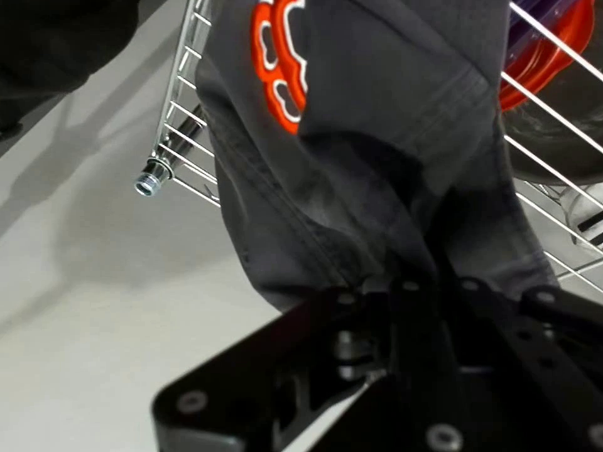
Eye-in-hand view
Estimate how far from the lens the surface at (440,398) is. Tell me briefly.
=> Depth: 7.6 centimetres.
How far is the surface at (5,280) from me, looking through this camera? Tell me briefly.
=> Depth: 67.4 centimetres.
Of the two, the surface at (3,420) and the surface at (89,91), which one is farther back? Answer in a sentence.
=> The surface at (89,91) is the more distant one.
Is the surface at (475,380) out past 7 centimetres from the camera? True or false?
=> True.
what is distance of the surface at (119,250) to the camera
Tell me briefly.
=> Around 73.0 centimetres.
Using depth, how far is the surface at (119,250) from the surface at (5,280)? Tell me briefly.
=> About 14.9 centimetres, straight-line.
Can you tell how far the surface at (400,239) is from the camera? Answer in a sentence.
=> I'd say 14.6 centimetres.
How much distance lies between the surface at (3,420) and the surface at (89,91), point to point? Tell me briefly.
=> 54.7 centimetres
